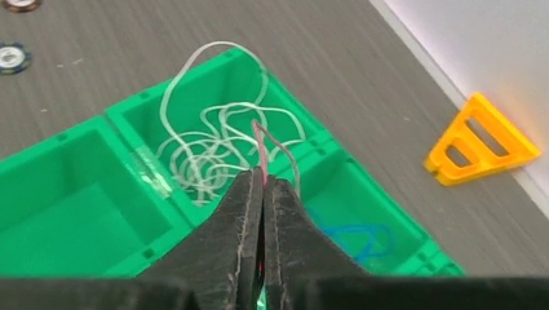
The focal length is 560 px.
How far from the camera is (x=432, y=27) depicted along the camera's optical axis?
67.5 centimetres

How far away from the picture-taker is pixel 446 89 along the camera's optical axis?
2.129 feet

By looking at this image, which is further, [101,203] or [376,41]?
[376,41]

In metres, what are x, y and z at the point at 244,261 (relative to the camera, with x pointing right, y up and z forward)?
(-0.005, -0.017, 0.088)

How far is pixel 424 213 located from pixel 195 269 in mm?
487

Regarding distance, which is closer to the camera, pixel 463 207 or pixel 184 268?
pixel 184 268

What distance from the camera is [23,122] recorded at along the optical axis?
1.638 ft

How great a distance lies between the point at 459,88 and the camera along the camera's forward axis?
0.657 m

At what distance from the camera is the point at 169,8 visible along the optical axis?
618 mm

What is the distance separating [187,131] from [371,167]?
0.185 m

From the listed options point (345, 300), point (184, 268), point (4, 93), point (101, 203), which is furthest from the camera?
point (4, 93)

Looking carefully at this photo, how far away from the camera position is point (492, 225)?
1.821ft

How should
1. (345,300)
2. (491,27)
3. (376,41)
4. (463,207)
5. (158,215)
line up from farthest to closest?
(376,41) → (491,27) → (463,207) → (158,215) → (345,300)

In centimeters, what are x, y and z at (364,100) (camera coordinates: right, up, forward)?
(9.9, 6.1, 61.0)

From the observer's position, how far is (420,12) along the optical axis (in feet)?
2.244

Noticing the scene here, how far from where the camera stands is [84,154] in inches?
17.15

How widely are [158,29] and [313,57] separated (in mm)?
174

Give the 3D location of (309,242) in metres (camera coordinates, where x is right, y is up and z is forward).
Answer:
(0.006, -0.015, 0.097)

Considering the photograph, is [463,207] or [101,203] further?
[463,207]

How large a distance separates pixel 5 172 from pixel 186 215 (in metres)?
0.128

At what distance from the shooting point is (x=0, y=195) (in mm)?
402

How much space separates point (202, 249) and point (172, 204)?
314 mm

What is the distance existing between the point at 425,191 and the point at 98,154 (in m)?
0.315
